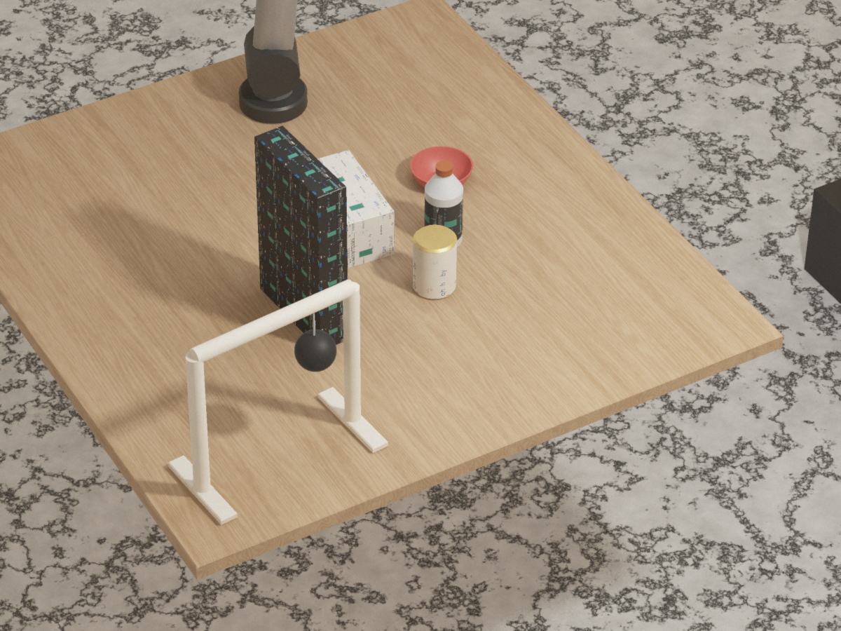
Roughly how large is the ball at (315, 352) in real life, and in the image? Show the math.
True size: about 6.6 cm
Opposite edges: (315, 329), (315, 371)
Size in pixels = 371 - 329 = 42 px
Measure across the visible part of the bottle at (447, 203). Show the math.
True size: about 6.5 cm
Opposite edges: (424, 203), (462, 203)
Size in pixels = 462 - 424 = 38 px
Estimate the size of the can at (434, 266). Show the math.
True size: about 12.6 cm
Opposite edges: (434, 225), (434, 299)
Size in pixels = 299 - 225 = 74 px
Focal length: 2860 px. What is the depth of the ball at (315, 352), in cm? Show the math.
Depth = focal length * true size / size in pixels = 2860 * 6.6 / 42 = 449.4 cm
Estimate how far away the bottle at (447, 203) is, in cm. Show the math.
Depth = focal length * true size / size in pixels = 2860 * 6.5 / 38 = 489.2 cm
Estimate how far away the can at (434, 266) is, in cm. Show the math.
Depth = focal length * true size / size in pixels = 2860 * 12.6 / 74 = 487.0 cm
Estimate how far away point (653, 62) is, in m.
6.987
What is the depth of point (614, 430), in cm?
599.5
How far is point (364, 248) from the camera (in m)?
4.925
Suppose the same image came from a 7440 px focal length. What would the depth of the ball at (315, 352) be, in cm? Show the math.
Depth = focal length * true size / size in pixels = 7440 * 6.6 / 42 = 1169.1 cm
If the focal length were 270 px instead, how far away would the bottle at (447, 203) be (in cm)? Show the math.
Depth = focal length * true size / size in pixels = 270 * 6.5 / 38 = 46.2 cm
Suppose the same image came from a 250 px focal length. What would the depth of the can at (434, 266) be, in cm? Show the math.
Depth = focal length * true size / size in pixels = 250 * 12.6 / 74 = 42.6 cm
